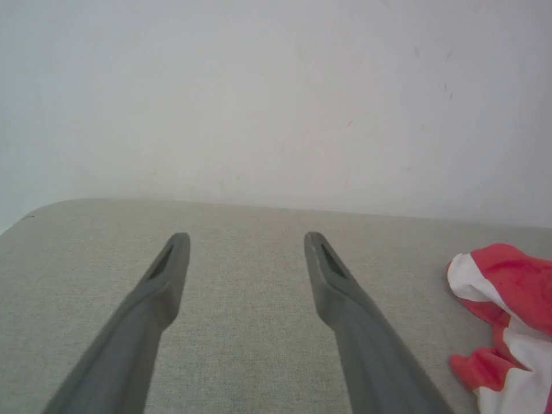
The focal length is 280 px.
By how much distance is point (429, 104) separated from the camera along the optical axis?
54.6cm

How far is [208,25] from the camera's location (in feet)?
1.445

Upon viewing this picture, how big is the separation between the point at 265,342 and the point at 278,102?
1.351ft

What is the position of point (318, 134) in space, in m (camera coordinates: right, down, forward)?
(0.081, -0.139, 0.555)

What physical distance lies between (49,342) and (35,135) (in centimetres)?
46.2

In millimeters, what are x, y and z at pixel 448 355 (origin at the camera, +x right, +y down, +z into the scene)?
(146, 126, 248)

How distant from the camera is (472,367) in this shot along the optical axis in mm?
222

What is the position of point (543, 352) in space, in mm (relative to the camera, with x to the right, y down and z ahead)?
(190, 104, 206)

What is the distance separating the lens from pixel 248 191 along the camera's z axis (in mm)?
604

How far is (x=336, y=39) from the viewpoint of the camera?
47.1 cm

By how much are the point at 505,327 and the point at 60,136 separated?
700 mm

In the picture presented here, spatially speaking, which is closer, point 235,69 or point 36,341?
point 36,341

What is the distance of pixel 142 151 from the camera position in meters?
0.535

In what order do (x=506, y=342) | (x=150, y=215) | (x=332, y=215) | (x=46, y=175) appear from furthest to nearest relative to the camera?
1. (x=46, y=175)
2. (x=332, y=215)
3. (x=150, y=215)
4. (x=506, y=342)

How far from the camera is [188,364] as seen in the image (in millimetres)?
213

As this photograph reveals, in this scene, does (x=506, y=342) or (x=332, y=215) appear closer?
(x=506, y=342)

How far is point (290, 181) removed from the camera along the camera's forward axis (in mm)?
602

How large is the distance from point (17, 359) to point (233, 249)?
21.3 cm

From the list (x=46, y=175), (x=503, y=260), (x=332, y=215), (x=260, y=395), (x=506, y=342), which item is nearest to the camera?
(x=260, y=395)

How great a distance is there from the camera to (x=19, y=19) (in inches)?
15.79

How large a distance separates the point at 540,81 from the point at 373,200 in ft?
1.256

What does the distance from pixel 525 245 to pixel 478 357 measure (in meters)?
0.331

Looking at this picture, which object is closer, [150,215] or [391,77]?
[150,215]
